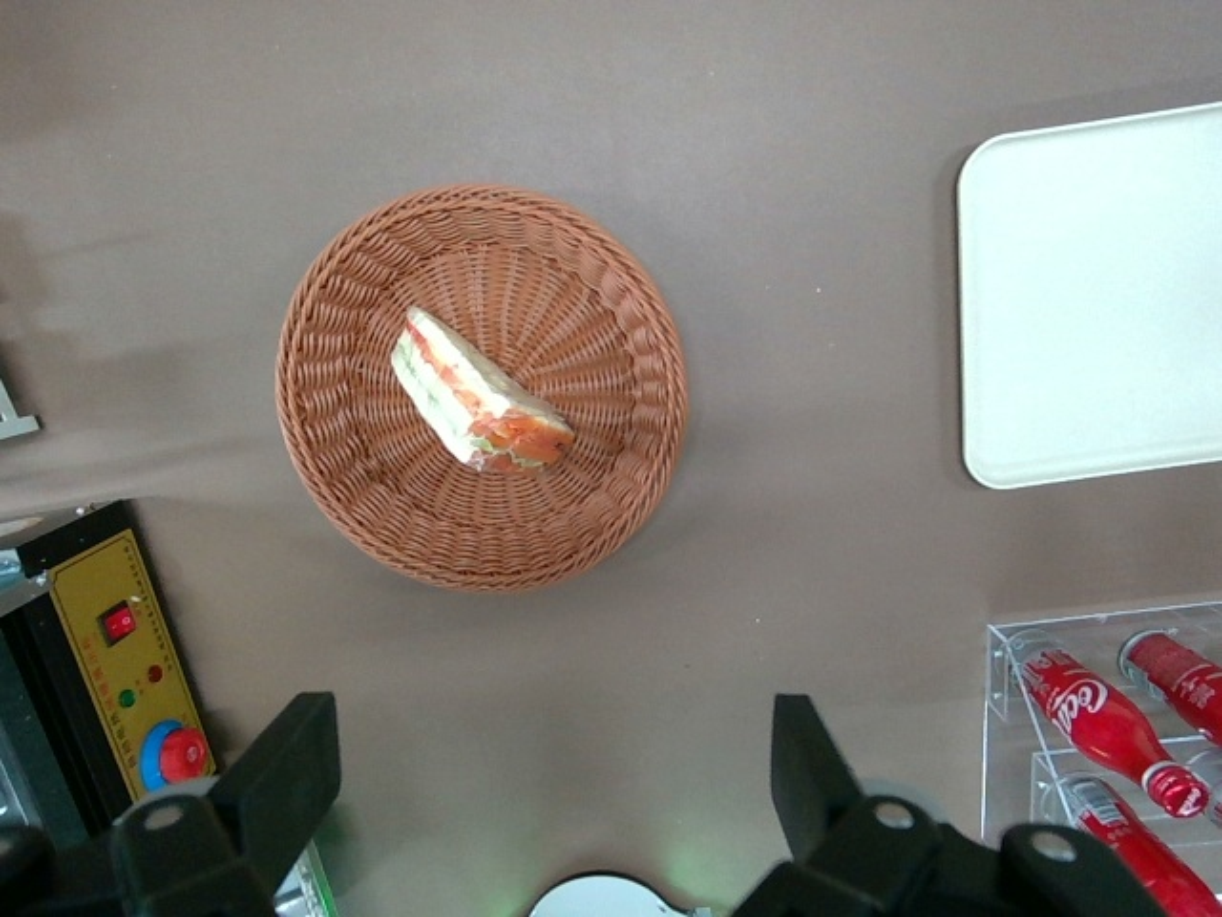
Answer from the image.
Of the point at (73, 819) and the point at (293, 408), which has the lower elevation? point at (293, 408)
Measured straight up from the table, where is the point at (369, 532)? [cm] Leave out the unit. 5
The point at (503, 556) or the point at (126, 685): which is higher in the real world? point at (126, 685)
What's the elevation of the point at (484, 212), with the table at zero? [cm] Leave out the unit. 5
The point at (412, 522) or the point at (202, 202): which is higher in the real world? point at (412, 522)
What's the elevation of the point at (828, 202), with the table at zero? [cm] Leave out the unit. 0
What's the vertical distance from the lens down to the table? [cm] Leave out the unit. 57
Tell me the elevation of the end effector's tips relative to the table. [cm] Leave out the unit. 43
